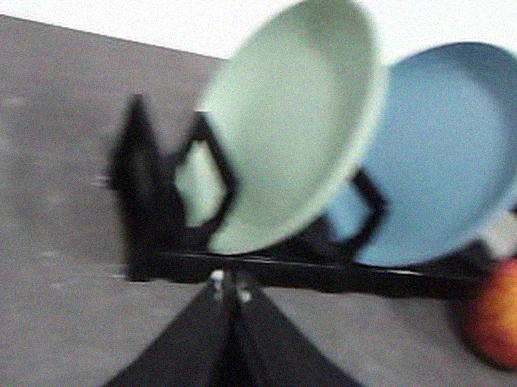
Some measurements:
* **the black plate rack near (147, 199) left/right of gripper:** left
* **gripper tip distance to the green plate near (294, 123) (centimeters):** 40.4
